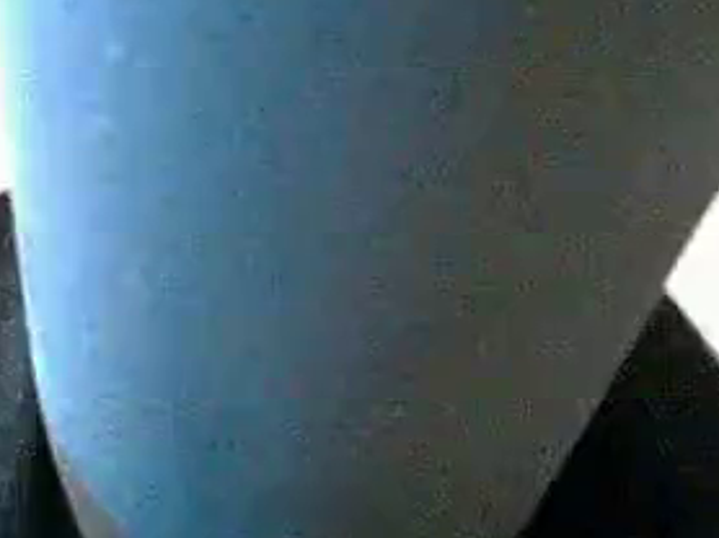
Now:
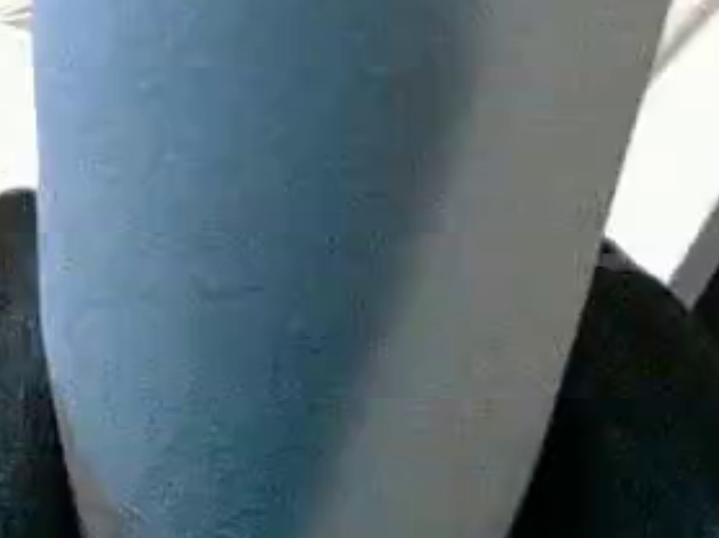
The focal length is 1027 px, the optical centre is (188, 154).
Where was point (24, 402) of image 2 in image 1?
on the gripper
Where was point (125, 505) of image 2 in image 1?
moved
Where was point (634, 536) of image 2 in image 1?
on the gripper
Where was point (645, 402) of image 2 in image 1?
on the gripper
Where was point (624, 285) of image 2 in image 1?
on the gripper
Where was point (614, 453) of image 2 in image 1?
on the gripper
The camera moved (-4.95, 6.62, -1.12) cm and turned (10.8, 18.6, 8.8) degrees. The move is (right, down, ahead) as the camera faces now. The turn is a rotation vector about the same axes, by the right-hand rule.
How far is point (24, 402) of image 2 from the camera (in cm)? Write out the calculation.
Same point in image 1: it moves with the camera, so can't triangulate
Depth ≈ 7.4 cm
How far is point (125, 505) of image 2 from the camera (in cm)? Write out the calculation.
Same point in image 1: it moved, so can't triangulate
Depth ≈ 7.3 cm
